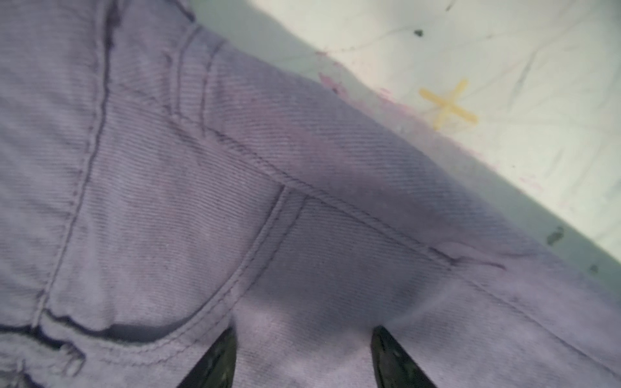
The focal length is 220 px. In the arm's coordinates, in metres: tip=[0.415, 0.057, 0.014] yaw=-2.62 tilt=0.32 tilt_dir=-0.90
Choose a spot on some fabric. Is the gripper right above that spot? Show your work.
Fabric: at (210, 199)
Spot straight below the gripper: (301, 333)
Error right in the image ~ -0.036 m
Error up in the image ~ 0.055 m
Image right, in the arm's axes = (cos(yaw), sin(yaw)) = (cos(-2.62), sin(-2.62)) = (-0.867, -0.498)
Image up, in the arm's axes = (-sin(yaw), cos(yaw)) = (0.498, -0.867)
Move = error right * image right + error up * image up = -0.036 * (-0.867, -0.498) + 0.055 * (0.498, -0.867) = (0.059, -0.030) m
Target = tip + move = (0.415, 0.057) + (0.059, -0.030) = (0.474, 0.027) m
Length of the move = sqrt(0.059**2 + (-0.030)**2) = 0.066 m
Lined up (within 0.02 m)? 0.066 >= 0.02, so no
